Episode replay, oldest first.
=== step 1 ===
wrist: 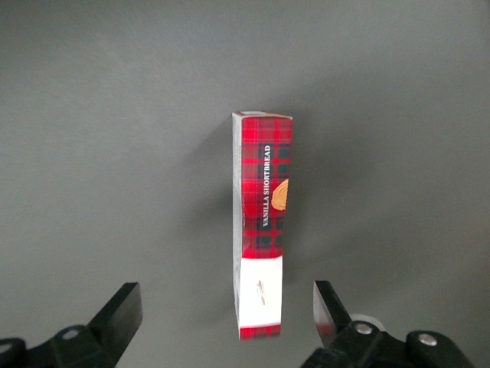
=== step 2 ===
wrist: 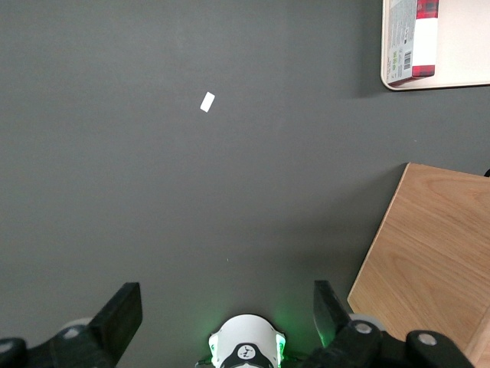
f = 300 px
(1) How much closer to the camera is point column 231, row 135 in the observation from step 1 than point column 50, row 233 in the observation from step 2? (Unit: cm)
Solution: 34.5 centimetres
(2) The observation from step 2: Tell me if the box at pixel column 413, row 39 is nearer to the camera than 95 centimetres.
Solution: Yes
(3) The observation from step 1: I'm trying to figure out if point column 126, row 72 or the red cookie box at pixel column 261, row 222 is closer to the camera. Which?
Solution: The red cookie box at pixel column 261, row 222
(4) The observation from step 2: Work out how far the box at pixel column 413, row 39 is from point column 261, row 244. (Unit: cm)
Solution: 49.0 centimetres
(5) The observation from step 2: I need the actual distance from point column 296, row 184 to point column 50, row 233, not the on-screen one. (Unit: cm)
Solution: 57.0 centimetres
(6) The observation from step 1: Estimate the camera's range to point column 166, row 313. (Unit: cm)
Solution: 38.2 centimetres
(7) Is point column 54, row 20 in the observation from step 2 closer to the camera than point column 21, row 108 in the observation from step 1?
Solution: No
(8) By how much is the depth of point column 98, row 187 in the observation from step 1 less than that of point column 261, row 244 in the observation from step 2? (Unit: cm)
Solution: 35.2 centimetres
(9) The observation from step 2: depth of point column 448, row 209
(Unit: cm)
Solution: 47.5 centimetres
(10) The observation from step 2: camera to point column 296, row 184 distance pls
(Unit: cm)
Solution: 64.9 centimetres
